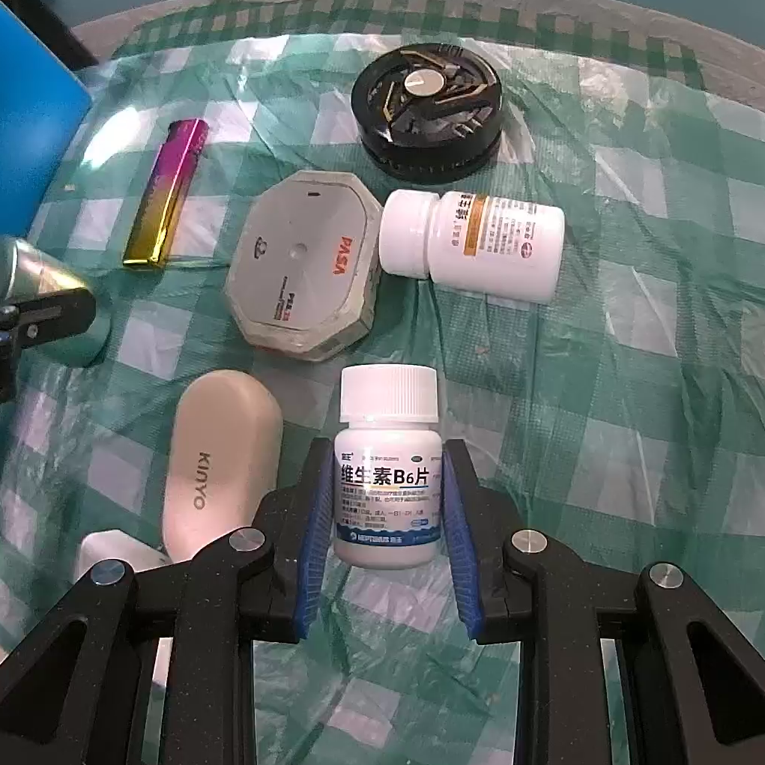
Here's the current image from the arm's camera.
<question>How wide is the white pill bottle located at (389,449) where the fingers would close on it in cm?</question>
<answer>Approx. 2.5 centimeters</answer>
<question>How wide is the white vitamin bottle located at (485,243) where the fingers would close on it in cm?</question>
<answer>Approx. 3.0 centimeters</answer>
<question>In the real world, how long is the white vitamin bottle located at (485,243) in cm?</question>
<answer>Approx. 5.6 centimeters</answer>
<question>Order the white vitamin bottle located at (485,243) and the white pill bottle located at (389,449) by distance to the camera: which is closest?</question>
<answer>The white pill bottle</answer>
